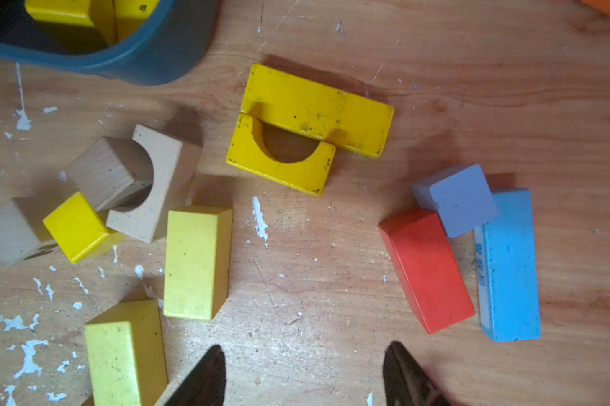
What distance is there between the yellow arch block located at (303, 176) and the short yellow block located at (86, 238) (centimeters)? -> 13.2 centimeters
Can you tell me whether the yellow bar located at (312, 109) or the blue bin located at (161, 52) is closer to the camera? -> the blue bin
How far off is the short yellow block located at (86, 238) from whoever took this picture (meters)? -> 0.165 meters
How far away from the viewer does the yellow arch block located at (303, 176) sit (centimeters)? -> 15.9 centimeters
